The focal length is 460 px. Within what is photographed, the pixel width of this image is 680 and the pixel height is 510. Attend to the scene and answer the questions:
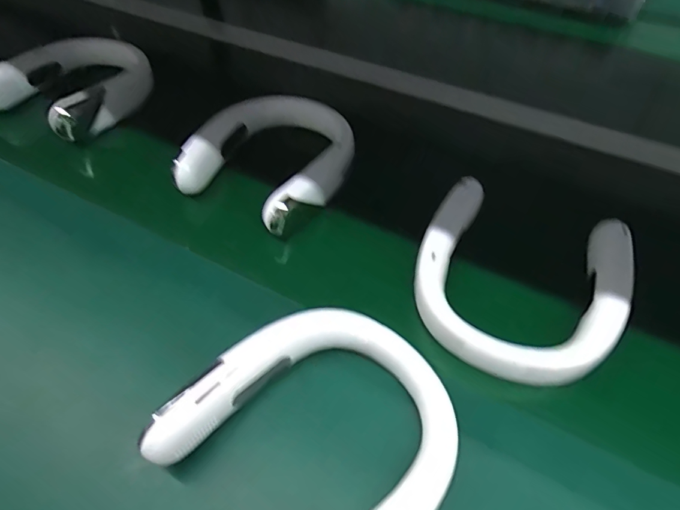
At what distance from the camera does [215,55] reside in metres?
1.490

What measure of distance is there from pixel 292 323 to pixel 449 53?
0.869 m

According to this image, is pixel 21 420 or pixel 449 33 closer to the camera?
pixel 21 420

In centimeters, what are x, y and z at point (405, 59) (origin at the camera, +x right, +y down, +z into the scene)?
(15.6, -46.6, 108.4)

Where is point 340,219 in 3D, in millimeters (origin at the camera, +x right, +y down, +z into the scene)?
(1, -83, 1055)

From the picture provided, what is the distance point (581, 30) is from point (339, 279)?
2.450ft

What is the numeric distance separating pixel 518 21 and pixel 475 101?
173 mm

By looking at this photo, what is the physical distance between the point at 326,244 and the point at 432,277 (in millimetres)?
656

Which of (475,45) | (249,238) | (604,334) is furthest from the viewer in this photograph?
(475,45)

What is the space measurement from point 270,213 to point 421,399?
0.250m

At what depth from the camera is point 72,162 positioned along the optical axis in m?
0.656

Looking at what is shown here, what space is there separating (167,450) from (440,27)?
3.311 feet

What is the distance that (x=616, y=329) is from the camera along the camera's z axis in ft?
1.296

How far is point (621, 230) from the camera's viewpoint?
0.462 m

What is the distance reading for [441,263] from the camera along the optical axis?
17.39 inches

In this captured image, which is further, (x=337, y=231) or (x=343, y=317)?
(x=337, y=231)

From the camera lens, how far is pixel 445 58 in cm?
103.3

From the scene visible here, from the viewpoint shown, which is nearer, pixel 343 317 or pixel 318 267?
pixel 343 317

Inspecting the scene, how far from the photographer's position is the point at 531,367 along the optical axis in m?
0.379

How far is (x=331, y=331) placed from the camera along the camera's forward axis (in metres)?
0.392

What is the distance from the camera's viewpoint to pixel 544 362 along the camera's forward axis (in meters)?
0.379

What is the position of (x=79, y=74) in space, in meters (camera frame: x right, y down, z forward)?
(-0.428, -0.296, 0.749)

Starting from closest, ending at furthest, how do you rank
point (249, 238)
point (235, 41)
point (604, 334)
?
point (604, 334), point (249, 238), point (235, 41)
